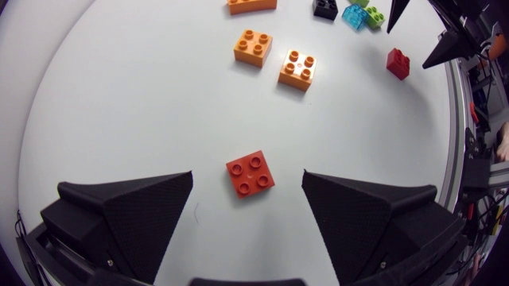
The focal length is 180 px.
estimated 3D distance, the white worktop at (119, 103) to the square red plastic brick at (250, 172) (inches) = 7.0
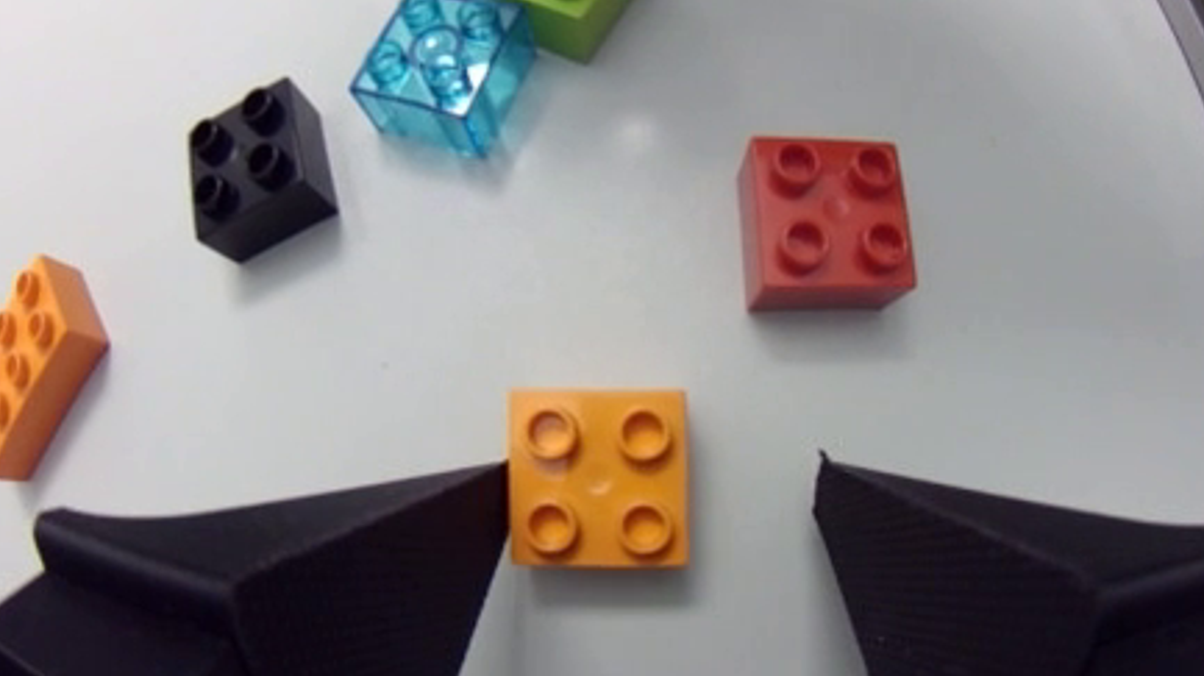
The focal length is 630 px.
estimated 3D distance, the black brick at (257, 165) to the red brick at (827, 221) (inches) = 4.8
